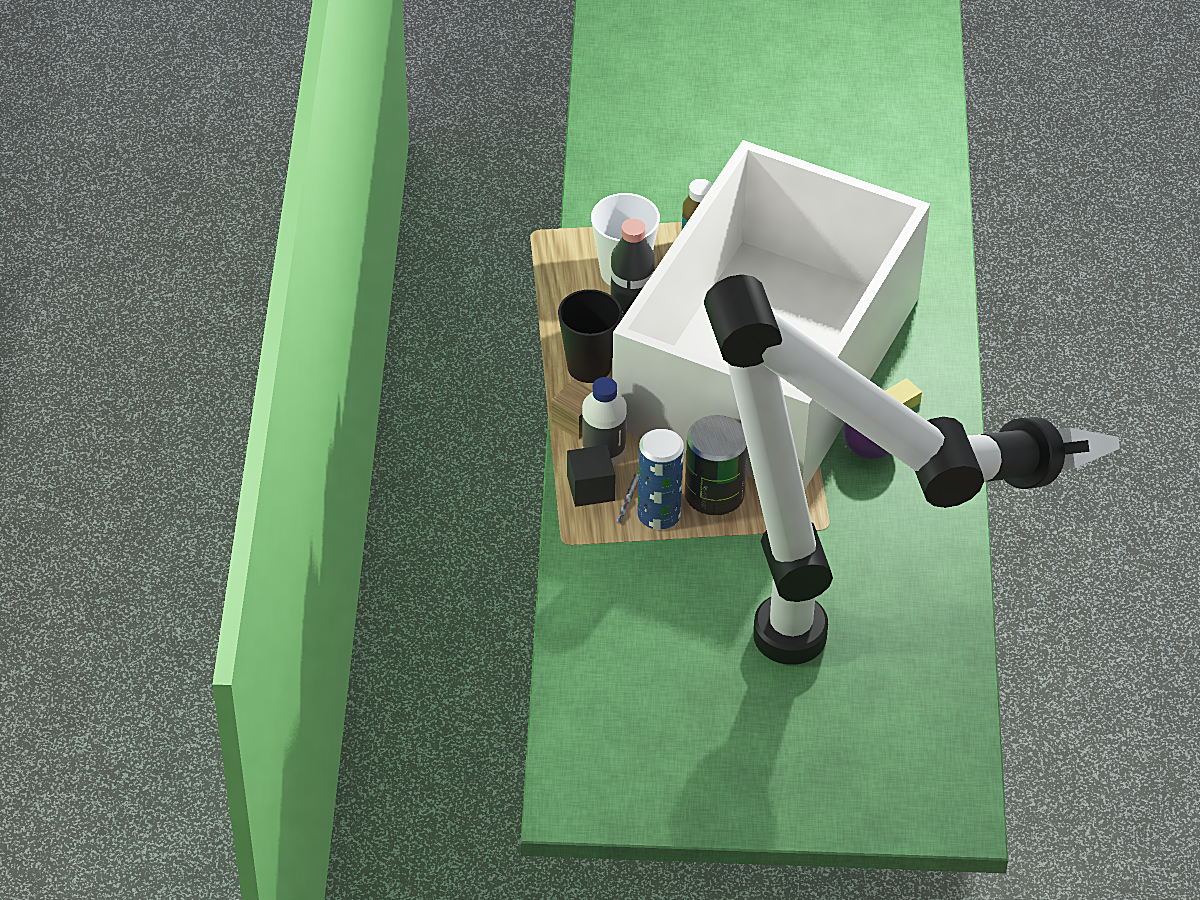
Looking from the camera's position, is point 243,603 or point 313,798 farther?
point 313,798

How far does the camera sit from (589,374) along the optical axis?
404.9cm

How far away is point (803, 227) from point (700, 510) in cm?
45.8

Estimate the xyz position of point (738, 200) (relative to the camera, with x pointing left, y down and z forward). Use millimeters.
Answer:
(-179, -323, 4144)

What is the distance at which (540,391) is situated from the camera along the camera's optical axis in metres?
5.088

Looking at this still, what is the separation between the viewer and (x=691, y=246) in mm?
4021

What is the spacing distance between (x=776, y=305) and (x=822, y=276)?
0.268ft

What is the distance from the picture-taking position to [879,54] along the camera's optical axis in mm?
4481

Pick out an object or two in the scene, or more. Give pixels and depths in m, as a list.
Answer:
- cube (591, 475): 3.896 m

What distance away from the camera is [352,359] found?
4594 mm

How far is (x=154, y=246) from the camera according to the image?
17.369ft

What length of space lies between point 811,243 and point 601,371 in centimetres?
34.4

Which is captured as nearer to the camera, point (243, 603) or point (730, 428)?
point (243, 603)

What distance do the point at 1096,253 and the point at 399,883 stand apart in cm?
166.5

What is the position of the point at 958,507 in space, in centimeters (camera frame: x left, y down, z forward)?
(-44.1, 7.1, 393.4)

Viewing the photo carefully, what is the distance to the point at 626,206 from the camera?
13.639ft

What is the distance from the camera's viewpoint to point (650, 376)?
3.915 meters

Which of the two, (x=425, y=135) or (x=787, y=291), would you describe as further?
(x=425, y=135)
